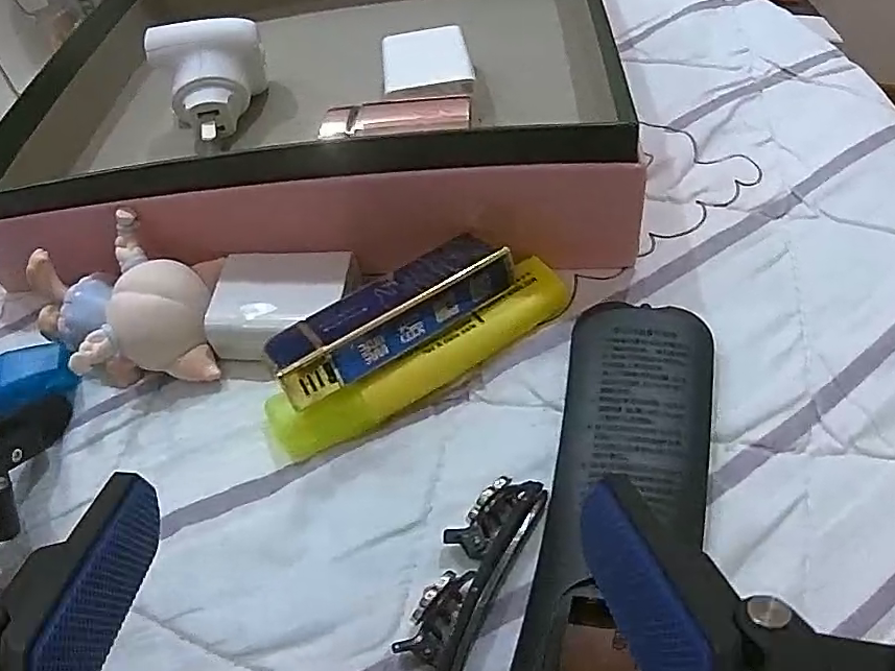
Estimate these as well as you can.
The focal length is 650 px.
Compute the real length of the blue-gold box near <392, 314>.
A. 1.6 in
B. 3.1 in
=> B
